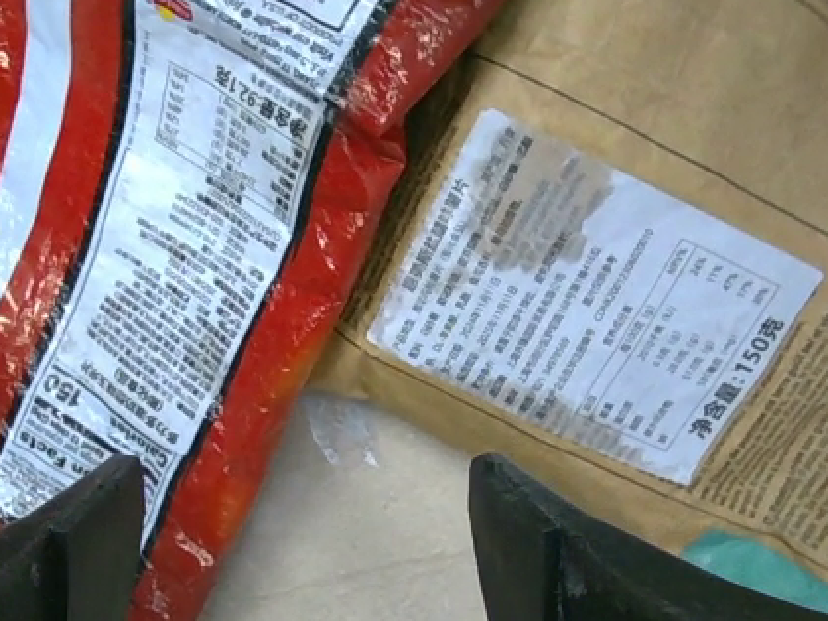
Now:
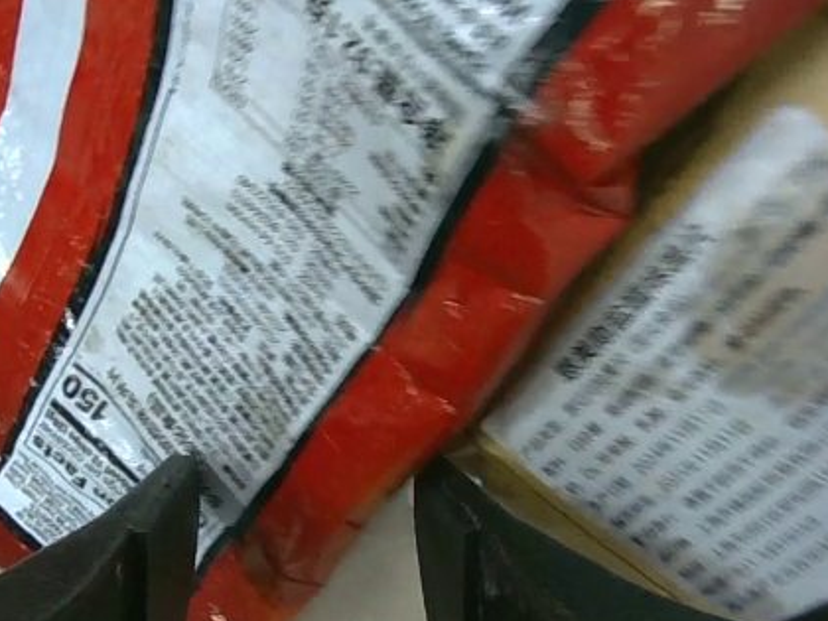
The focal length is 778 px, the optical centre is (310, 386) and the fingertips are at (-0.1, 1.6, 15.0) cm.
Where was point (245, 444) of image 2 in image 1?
[192, 384]
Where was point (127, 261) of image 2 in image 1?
[94, 276]
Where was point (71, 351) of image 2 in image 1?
[51, 356]
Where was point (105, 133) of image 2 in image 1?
[77, 186]
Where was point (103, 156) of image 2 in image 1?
[76, 203]
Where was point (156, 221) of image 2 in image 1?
[117, 240]
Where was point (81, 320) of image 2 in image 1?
[58, 330]
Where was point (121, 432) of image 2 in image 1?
[93, 410]
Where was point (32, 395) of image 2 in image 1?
[19, 398]
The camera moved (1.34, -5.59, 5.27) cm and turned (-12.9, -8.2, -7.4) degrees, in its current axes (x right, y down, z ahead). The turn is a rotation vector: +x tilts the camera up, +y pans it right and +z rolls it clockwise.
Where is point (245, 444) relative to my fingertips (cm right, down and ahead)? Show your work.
Match in image 1: (192, 384)
Lens distortion: small
With the camera's turn undone = (192, 384) rotated by (12.9, 8.2, 7.4) degrees = (315, 199)
Disparity in y = 199 - 444 = -245 px
Pixels from centre = 199 - 386 = -187 px
Depth = (focal length × move down - pixels from centre × move ahead) / disparity = (778 × (-5.59) - (-187) × 5.27) / (-245) = (-4349.02 - (-985.49)) / (-245) = -3363.53 / (-245) = 13.7 cm
Right of the camera = (x - centre x) × depth / focal length = (245 - 310) × 13.7 / 778 = -1.1 cm
Down from the camera = (y - centre y) × depth / focal length = (444 - 386) × 13.7 / 778 = 1.0 cm
From the fingertips = (right, down, depth) - fingertips = (-1.1, 1.0, 13.7) - (-0.1, 1.6, 15.0) = (-1.0, -0.6, -1.3) cm
Between the fingers? maybe
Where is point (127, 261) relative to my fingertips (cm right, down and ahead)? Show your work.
Match in image 1: (94, 276)
Lens distortion: small
With the camera's turn undone = (94, 276) rotated by (12.9, 8.2, 7.4) degrees = (228, 73)
Disparity in y = 73 - 261 = -188 px
Pixels from centre = 73 - 386 = -313 px
Depth = (focal length × move down - pixels from centre × move ahead) / disparity = (778 × (-5.59) - (-313) × 5.27) / (-188) = (-4349.02 - (-1649.51)) / (-188) = -2699.51 / (-188) = 14.4 cm
Right of the camera = (x - centre x) × depth / focal length = (127 - 310) × 14.4 / 778 = -3.4 cm
Down from the camera = (y - centre y) × depth / focal length = (261 - 386) × 14.4 / 778 = -2.3 cm
From the fingertips = (right, down, depth) - fingertips = (-3.4, -2.3, 14.4) - (-0.1, 1.6, 15.0) = (-3.3, -3.9, -0.6) cm
Between the fingers? no
